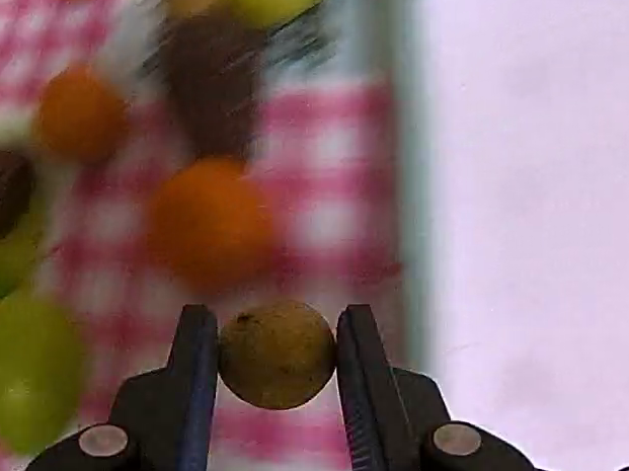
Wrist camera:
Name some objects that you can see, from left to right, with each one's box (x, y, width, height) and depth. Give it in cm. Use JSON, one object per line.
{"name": "orange fruit", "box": [34, 64, 95, 100], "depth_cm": 20.6}
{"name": "orange fruit", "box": [147, 157, 131, 137], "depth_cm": 16.9}

